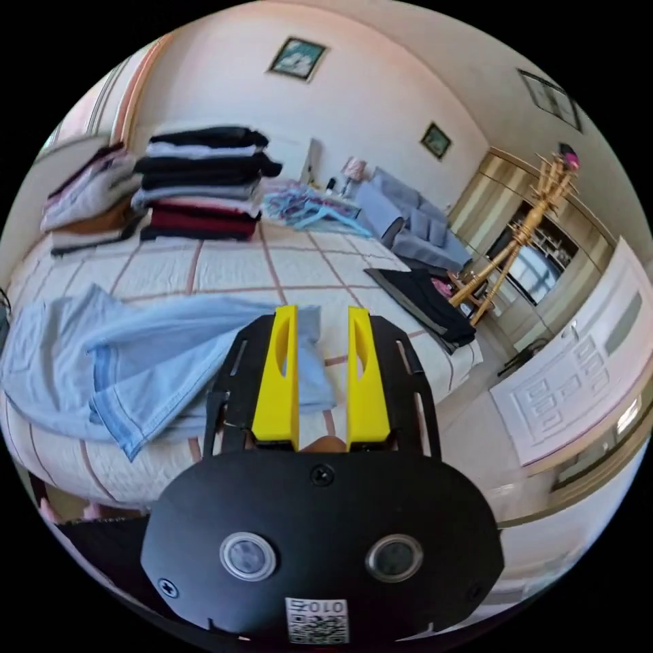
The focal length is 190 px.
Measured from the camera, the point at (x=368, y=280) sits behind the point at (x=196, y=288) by 263 millimeters.
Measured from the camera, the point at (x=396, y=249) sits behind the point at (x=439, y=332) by 1478 millimeters.
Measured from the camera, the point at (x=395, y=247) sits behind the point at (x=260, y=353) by 1841 millimeters.
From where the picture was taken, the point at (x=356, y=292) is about 528 millimeters away.
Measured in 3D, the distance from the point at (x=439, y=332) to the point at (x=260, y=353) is 533 millimeters.
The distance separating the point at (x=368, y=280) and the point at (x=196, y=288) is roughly 494 millimeters.
